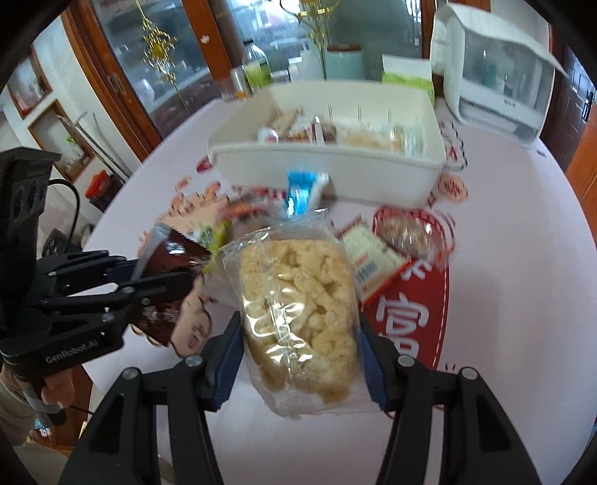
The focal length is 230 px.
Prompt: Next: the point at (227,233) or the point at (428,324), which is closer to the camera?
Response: the point at (428,324)

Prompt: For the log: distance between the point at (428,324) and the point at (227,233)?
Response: 25.3 cm

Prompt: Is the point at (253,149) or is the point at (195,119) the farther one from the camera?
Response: the point at (195,119)

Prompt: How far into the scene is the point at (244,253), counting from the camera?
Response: 11.2 cm

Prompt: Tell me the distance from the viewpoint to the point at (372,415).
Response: 16.0 cm

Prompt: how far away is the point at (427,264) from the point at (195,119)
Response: 74.2 cm

